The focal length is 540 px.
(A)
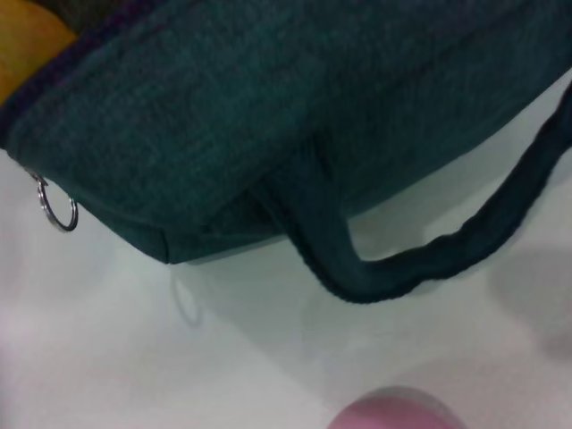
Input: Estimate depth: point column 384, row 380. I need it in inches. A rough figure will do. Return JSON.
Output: {"result_in": 10}
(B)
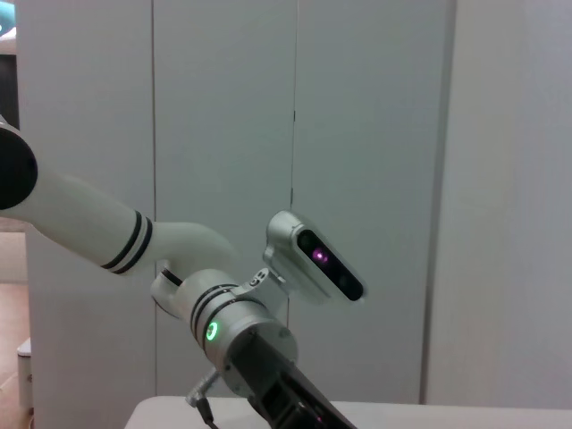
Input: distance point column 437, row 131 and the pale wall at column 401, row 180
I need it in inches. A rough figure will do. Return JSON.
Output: {"result_in": 6}
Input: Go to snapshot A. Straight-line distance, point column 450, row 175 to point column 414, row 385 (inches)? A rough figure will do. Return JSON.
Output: {"result_in": 4}
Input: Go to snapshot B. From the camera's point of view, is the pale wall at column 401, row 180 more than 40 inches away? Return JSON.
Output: {"result": true}
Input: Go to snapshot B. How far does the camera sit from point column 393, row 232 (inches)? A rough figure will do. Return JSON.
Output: {"result_in": 55}
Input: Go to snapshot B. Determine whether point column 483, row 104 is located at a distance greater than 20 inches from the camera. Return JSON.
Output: {"result": true}
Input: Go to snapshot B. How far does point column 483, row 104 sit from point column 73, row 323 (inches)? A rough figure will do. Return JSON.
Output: {"result_in": 49}
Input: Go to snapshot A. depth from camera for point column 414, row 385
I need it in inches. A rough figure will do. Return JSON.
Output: {"result_in": 10}
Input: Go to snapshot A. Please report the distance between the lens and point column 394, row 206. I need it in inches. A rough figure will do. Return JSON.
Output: {"result_in": 11}
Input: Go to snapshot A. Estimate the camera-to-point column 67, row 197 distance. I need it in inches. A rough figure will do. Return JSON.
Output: {"result_in": 12}
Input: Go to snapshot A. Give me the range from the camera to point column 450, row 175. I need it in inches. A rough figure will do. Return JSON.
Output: {"result_in": 11}
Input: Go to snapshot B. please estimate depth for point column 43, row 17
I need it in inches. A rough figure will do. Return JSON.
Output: {"result_in": 55}
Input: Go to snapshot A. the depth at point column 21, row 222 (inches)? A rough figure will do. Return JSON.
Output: {"result_in": 12}
